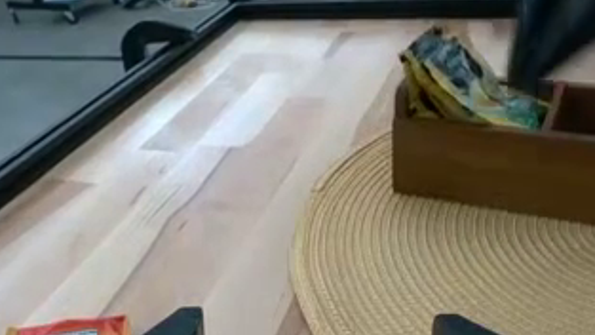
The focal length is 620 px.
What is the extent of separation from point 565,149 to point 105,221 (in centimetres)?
27.9

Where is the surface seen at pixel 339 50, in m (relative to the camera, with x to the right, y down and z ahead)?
(0.042, -0.119, 0.652)

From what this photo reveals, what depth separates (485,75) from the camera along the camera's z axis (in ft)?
1.214

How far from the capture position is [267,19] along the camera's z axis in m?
0.792

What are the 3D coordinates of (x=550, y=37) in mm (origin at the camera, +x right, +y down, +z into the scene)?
(127, -65, 323)

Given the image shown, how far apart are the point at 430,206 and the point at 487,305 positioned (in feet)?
0.302

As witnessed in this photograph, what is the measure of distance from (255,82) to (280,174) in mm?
190

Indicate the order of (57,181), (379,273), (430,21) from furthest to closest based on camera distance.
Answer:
(430,21) > (57,181) > (379,273)

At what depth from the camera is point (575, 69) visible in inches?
21.31

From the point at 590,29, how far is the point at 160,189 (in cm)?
27.7

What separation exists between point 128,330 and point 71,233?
0.116m

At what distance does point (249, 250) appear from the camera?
0.354 meters

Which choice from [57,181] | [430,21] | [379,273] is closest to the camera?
[379,273]

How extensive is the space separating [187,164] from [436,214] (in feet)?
0.628

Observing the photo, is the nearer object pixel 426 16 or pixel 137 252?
pixel 137 252

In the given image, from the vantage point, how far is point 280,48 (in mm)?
681

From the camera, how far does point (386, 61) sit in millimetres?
608

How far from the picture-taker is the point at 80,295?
33.2 centimetres

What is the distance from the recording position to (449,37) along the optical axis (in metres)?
0.379

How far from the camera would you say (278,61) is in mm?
643

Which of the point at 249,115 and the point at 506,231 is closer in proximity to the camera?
the point at 506,231

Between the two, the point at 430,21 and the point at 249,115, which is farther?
the point at 430,21

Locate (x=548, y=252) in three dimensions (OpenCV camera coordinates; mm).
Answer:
(132, 45, 326)
